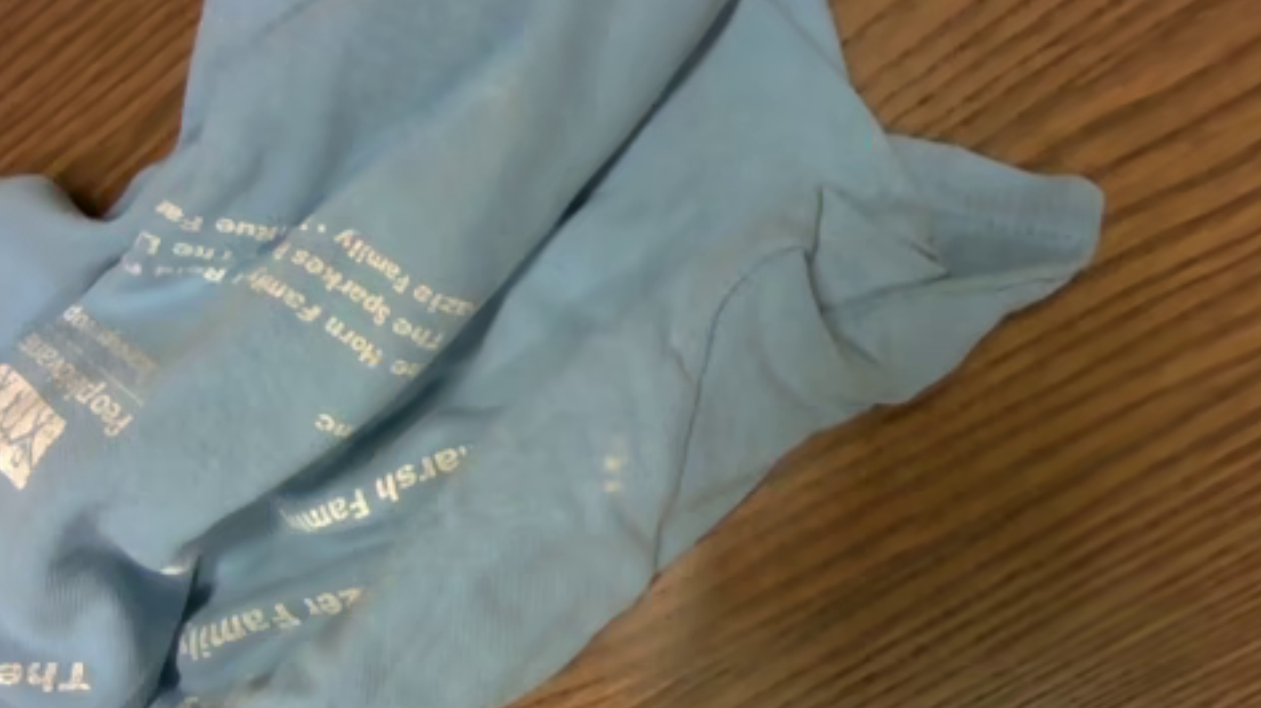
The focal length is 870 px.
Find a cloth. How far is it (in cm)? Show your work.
Position in the image: (305, 428)
Opposite edges: (166, 161), (554, 669)
Span in pixels = √((554 - 166)² + (669 - 161)²) = 639 px
Real span ≈ 16.1 cm
Distance = focal length × real span / span in pixels = 870 × 16.1 / 639 = 21.9 cm
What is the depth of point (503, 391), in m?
0.211
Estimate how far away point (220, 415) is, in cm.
22.2
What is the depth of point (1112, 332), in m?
0.190
